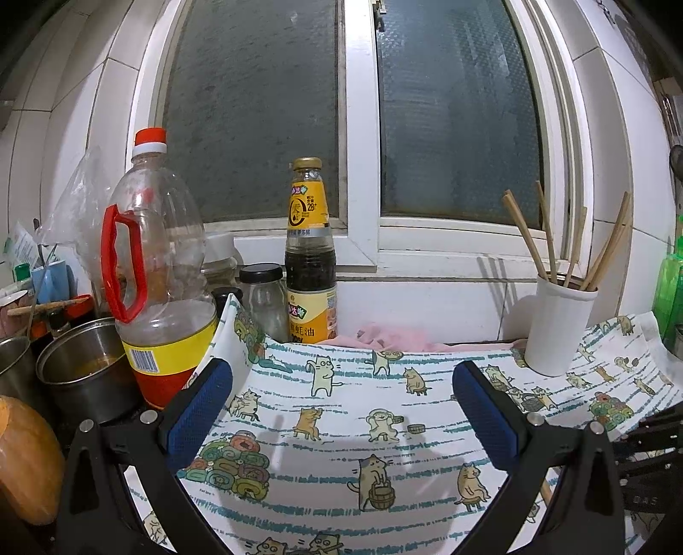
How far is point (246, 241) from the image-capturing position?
34.3 cm

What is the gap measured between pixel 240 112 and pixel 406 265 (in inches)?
13.20

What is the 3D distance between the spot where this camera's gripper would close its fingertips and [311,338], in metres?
0.173

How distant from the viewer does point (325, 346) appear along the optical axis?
0.969 feet

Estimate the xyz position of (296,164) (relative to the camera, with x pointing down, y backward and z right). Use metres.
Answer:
(-0.130, -0.260, -0.048)

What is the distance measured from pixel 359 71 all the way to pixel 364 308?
325 millimetres

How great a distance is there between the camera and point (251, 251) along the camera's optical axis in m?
0.346

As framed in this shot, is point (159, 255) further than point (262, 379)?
No

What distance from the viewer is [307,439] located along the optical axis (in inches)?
7.64

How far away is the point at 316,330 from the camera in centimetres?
29.7

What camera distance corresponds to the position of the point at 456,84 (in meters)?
0.328

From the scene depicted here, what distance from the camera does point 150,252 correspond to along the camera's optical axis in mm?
169

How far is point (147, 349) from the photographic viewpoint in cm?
16.5

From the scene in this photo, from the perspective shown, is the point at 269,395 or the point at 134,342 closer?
the point at 134,342

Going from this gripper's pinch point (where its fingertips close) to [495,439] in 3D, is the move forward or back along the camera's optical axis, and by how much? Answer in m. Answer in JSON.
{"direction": "back", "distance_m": 0.067}

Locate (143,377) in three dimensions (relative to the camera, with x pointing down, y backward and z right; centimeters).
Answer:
(8.0, -17.2, -17.2)

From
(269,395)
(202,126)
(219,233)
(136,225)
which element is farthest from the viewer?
(202,126)

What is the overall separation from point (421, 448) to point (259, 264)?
27.2cm

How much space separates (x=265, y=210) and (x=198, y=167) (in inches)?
5.47

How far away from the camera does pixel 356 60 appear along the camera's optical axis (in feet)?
0.837

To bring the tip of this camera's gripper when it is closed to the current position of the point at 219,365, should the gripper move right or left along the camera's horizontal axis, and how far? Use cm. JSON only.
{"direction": "left", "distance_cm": 4.8}

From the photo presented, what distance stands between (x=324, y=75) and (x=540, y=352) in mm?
471

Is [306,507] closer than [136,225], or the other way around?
[306,507]

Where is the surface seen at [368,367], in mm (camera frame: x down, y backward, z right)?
(93, -286, 31)

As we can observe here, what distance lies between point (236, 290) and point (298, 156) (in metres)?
0.200

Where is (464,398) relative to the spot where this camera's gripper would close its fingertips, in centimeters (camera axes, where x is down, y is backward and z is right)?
(1.1, 3.9, 5.1)

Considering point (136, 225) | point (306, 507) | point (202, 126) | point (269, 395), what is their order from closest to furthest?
point (306, 507)
point (136, 225)
point (269, 395)
point (202, 126)
